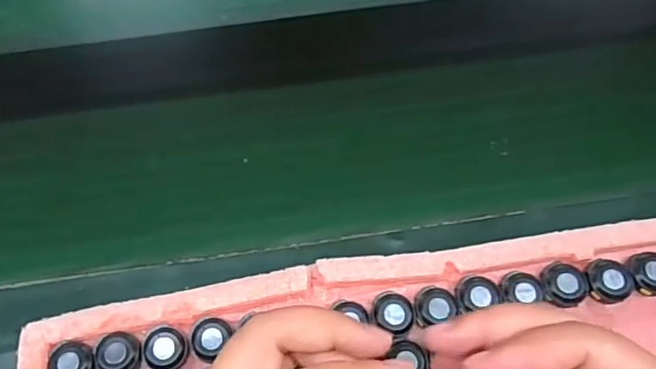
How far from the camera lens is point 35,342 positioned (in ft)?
1.184

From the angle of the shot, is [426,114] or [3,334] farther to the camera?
[426,114]

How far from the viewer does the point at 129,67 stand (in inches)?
38.64

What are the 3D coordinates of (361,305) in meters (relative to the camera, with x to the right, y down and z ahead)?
(0.023, 0.084, 0.385)

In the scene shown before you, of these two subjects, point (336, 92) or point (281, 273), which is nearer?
point (281, 273)

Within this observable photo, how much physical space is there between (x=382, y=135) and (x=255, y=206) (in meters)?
0.147

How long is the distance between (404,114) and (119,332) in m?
0.334

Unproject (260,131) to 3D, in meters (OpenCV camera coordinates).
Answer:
(-0.069, -0.054, 0.561)

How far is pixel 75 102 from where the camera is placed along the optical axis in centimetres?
95.5

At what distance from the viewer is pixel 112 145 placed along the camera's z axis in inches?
19.65

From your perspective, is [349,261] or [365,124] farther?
[365,124]

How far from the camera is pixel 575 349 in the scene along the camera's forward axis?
0.198 m

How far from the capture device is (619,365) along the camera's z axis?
0.196m

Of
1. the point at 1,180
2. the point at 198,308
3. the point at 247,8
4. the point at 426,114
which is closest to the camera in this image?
the point at 198,308

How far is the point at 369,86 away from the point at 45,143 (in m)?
0.312

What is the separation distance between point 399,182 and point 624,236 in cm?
20.7

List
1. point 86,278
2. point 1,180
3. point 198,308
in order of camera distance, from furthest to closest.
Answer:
point 1,180, point 86,278, point 198,308

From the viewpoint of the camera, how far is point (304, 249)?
418mm

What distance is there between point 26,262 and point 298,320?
1.110ft

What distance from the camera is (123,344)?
0.359 m

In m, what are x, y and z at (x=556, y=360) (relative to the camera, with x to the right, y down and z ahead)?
(0.080, 0.061, 0.197)

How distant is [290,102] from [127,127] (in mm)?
162

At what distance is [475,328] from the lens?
21.1 cm
